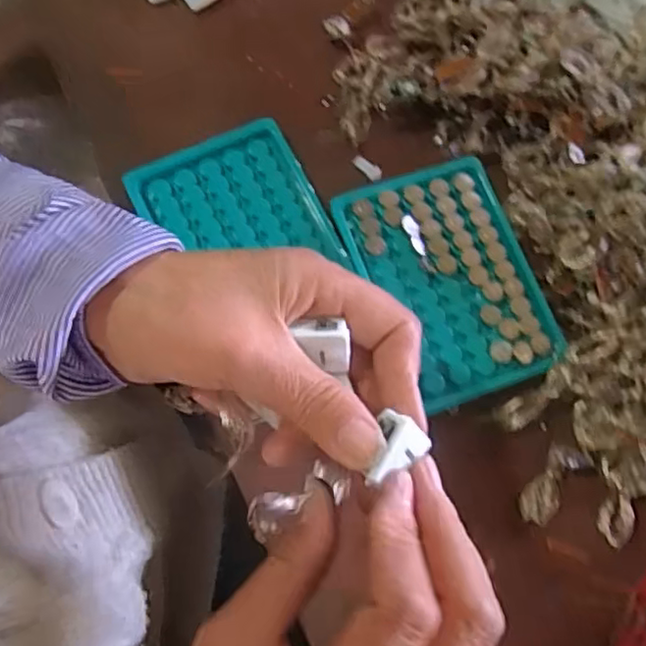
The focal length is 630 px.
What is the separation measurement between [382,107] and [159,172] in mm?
140

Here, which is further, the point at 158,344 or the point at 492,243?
the point at 492,243

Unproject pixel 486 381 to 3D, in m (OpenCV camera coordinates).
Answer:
(0.089, 0.032, 0.344)

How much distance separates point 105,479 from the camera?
1.119 ft

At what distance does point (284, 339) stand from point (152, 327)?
4.8 cm

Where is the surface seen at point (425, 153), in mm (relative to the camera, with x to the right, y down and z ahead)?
(63, -104, 389)

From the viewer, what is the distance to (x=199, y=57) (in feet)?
1.333

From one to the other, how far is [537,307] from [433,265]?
6.4cm

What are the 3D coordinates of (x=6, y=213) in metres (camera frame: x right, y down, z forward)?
(-0.121, -0.042, 0.240)

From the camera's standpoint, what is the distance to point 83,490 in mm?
328

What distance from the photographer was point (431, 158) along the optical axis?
387 mm

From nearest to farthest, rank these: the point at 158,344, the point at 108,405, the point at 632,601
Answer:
the point at 158,344, the point at 632,601, the point at 108,405

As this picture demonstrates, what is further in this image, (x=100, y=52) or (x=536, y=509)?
(x=100, y=52)

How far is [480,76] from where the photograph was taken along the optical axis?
376mm

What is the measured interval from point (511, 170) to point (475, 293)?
85 millimetres

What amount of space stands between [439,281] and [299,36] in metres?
0.193

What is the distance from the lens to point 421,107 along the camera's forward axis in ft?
1.292

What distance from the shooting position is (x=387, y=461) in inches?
8.77

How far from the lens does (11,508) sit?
281 mm

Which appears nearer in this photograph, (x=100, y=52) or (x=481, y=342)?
(x=481, y=342)

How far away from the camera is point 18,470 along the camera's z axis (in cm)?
30.1

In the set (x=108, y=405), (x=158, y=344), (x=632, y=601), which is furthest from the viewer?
(x=108, y=405)

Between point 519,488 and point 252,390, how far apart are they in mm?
186
